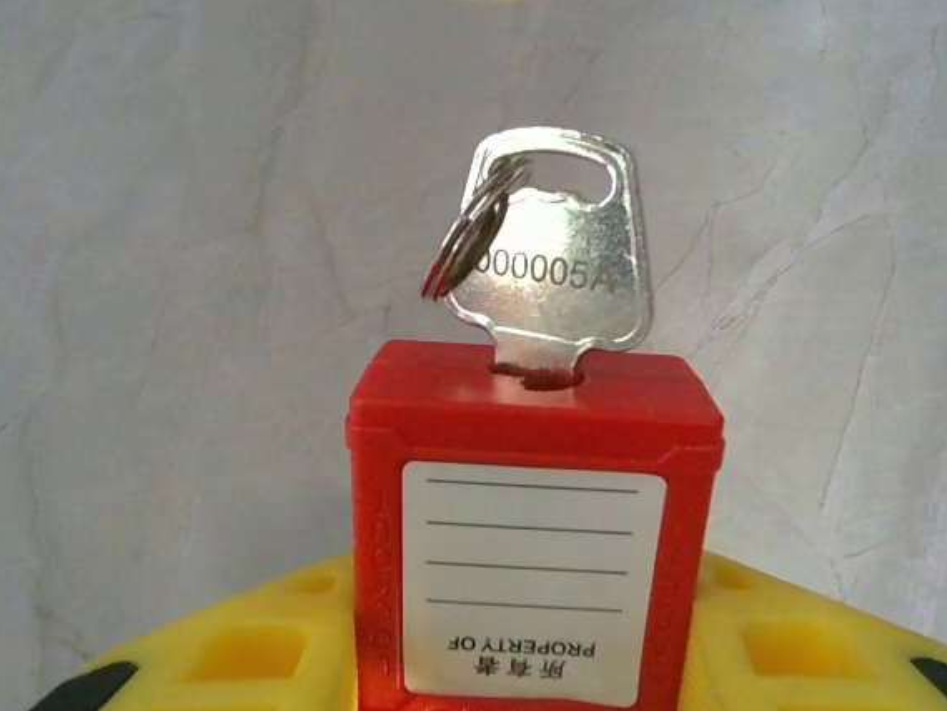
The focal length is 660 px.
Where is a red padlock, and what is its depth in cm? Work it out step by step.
Location: (533, 527)
Endpoints: (355, 538), (701, 548)
Size in pixels = √((701 - 355)² + (548 - 538)²) = 346 px
Actual size ≈ 3.6 cm
Distance = focal length · actual size / size in pixels = 660 · 3.6 / 346 = 6.9 cm
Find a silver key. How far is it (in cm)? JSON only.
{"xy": [556, 277], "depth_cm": 7.7}
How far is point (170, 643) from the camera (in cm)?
6.6
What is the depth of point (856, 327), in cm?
24.3
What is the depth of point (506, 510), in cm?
6.7
